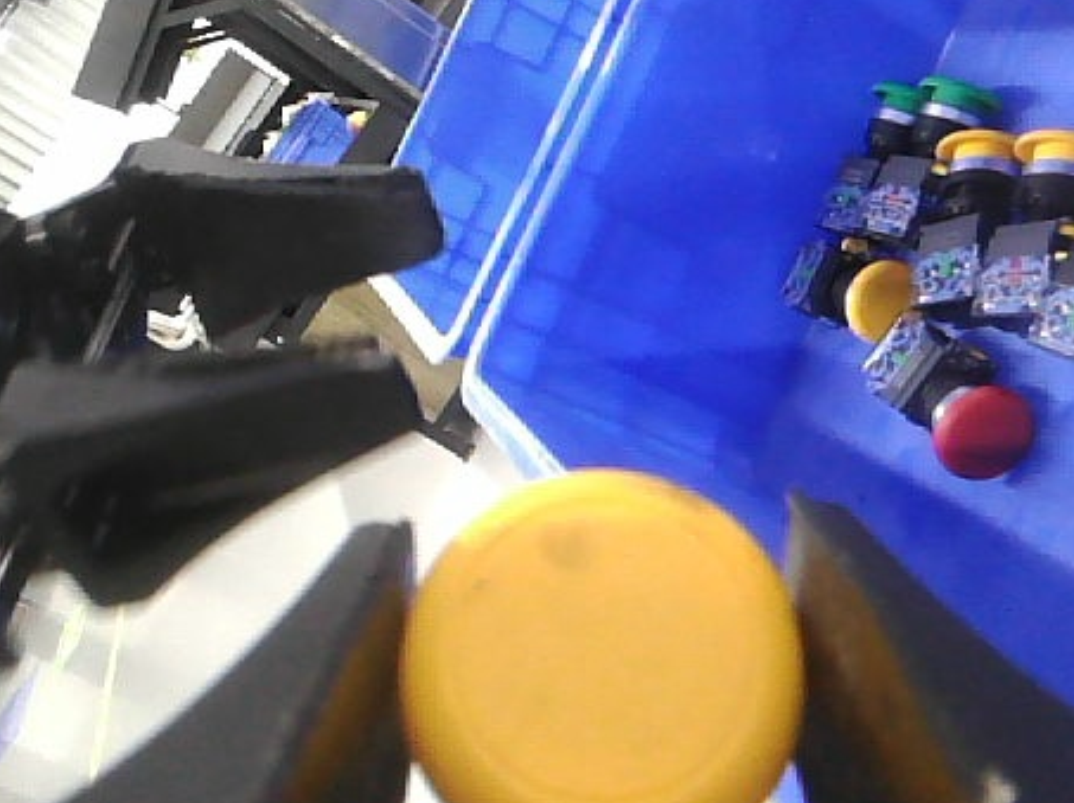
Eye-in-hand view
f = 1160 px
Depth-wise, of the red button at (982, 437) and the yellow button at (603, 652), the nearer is the yellow button.
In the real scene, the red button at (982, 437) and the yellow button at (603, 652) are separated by 36 cm, point to point.
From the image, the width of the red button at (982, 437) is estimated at 4 cm.
